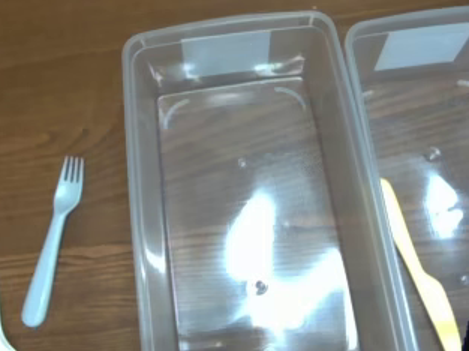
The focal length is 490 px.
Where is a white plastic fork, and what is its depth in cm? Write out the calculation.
Position in the image: (68, 194)
Endpoints: (30, 326), (78, 157)
Size in pixels = sqrt((78 - 30)**2 + (326 - 157)**2) = 176 px
Real size ~ 16.3 cm
Depth = focal length * real size / size in pixels = 490 * 16.3 / 176 = 45.4 cm
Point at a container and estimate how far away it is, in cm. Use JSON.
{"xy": [277, 339], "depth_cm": 42.9}
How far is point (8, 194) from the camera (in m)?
0.481
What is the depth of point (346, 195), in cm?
46.9
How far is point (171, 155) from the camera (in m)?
0.489
